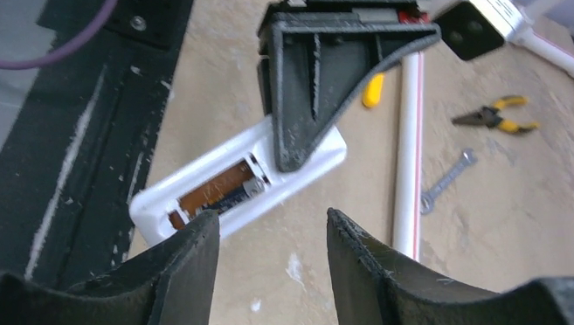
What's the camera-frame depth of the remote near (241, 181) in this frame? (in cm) Approximately 22.2 centimetres.
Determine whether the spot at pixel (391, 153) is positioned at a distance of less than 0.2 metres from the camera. Nope.
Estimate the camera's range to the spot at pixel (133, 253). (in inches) Approximately 11.6 inches.
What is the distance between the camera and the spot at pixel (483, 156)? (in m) Approximately 0.499 metres.
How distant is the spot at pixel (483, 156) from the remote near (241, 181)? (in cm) Approximately 39.7 centimetres.
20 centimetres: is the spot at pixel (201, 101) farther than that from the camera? Yep.
